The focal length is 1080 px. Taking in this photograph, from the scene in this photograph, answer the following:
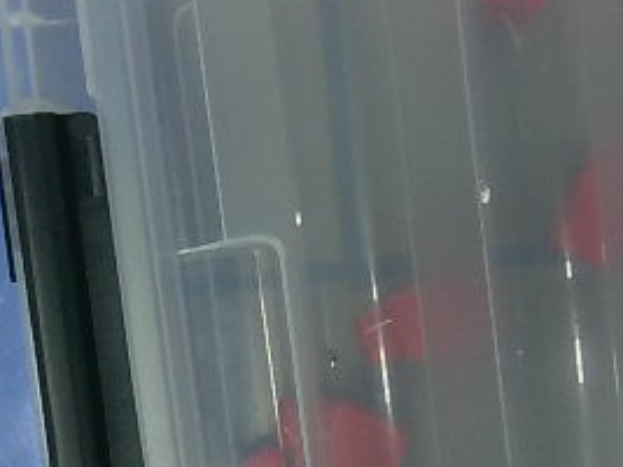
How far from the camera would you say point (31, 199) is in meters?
0.35

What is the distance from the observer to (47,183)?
0.35m

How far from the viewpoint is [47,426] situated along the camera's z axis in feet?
1.14

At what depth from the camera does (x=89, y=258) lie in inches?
13.84
